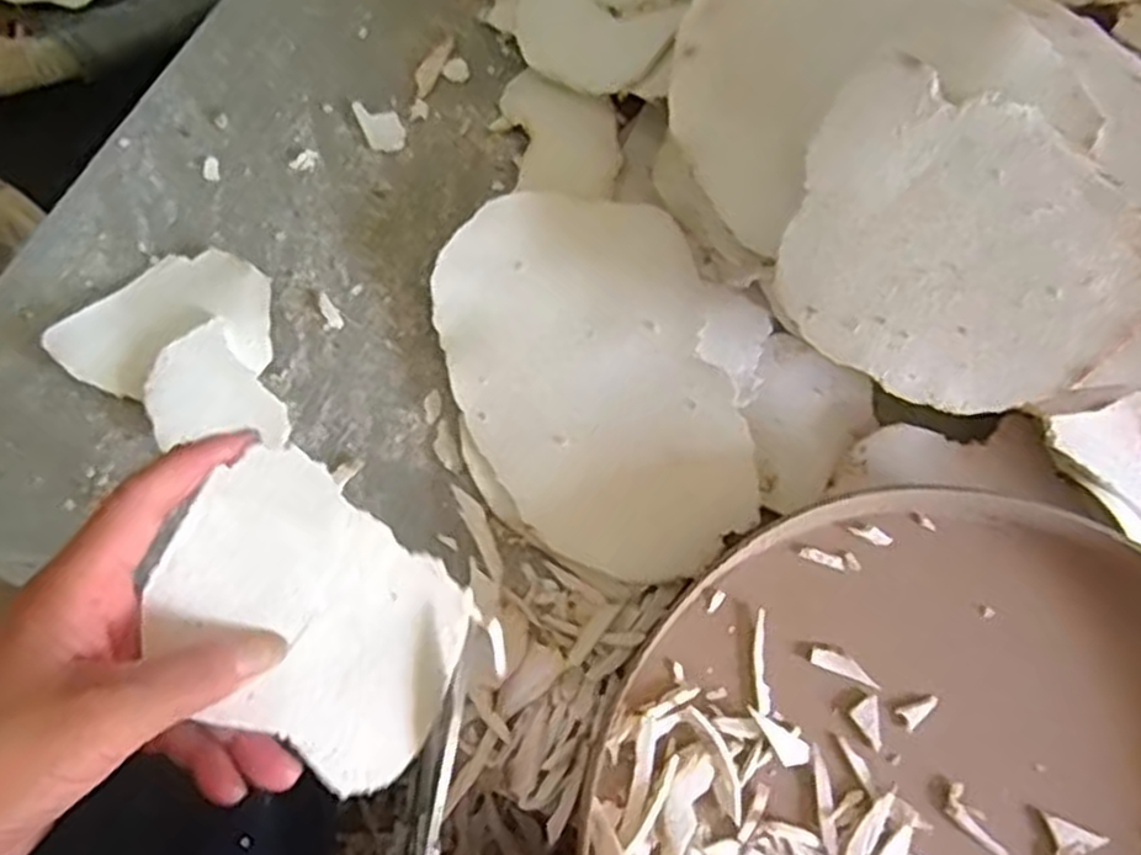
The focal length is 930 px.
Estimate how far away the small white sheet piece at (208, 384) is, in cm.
43.6
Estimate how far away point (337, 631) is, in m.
0.32
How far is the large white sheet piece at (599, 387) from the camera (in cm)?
44.5
